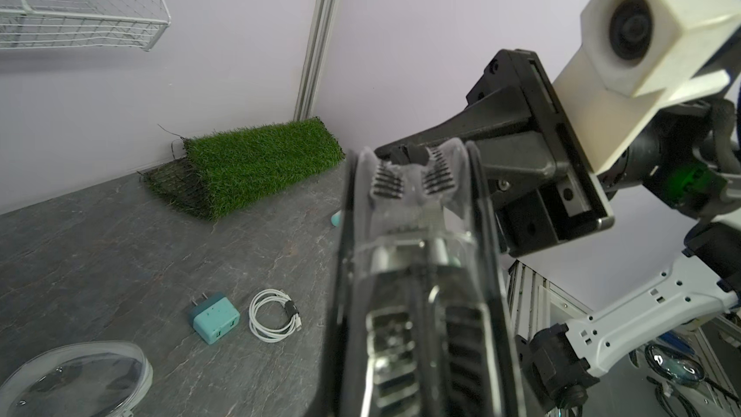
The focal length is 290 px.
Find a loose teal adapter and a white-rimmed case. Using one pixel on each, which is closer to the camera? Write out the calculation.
Loose teal adapter: pixel (215, 317), depth ~ 38.1 cm
White-rimmed case: pixel (76, 382), depth ~ 30.6 cm
Depths: 30.6 < 38.1
Closer to the camera: white-rimmed case
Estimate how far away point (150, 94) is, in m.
0.507
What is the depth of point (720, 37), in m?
0.062
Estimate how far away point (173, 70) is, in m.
0.520
